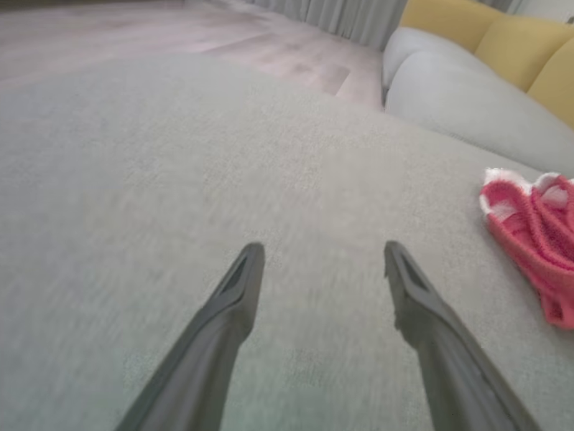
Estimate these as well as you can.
Query: How far into the scene is the surface at (566, 81), counting from the camera in centimeters?
Result: 108.1
Query: Say the depth of the surface at (252, 100). Report lengths in centimeters.
Result: 31.9
Query: I'm trying to tell which is farther from the camera, the surface at (22, 331) or the surface at (150, 80).
Result: surface at (150, 80)
Query: distance from camera to the surface at (318, 108) in centimeters?
Result: 34.3
Query: Report the point-to-point distance between the surface at (318, 108) and the surface at (252, 100). Report lengths in centimeters.
Result: 7.4
